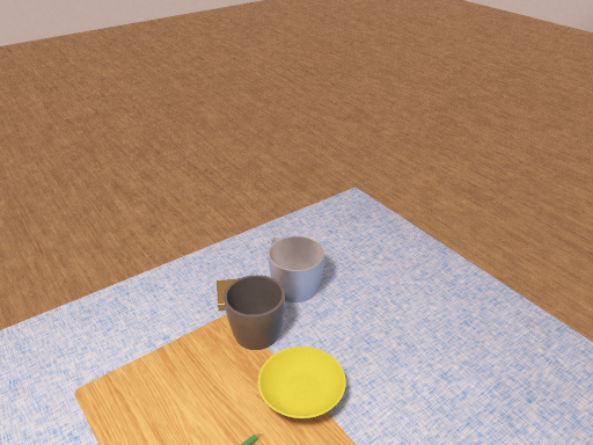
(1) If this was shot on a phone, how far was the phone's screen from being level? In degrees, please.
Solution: 55
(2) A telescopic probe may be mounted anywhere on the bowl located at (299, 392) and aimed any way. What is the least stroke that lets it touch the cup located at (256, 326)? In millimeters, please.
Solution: 31
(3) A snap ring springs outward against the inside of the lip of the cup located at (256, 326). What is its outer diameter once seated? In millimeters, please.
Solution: 84
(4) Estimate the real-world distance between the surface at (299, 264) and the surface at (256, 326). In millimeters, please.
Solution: 208
